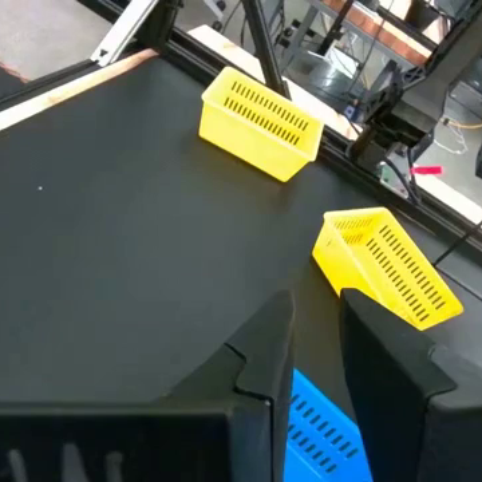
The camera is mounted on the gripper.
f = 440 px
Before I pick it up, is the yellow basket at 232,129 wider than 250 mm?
no

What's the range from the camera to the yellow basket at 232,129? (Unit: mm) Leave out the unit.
536

